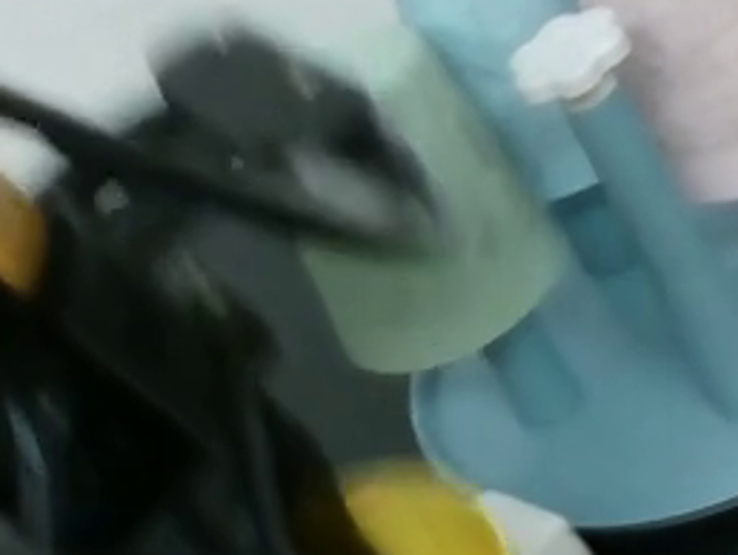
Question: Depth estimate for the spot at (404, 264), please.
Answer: approximately 44.8cm

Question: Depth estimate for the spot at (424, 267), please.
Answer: approximately 44.9cm

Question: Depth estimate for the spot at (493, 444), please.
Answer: approximately 51.8cm

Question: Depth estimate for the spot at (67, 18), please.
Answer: approximately 75.9cm

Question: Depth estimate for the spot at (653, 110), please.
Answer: approximately 45.8cm

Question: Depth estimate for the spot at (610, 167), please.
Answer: approximately 44.2cm

